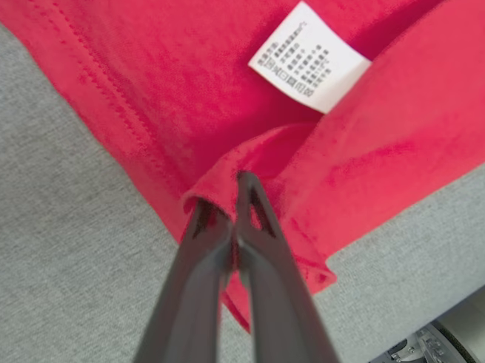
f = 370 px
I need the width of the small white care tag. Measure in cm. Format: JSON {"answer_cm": 3.3}
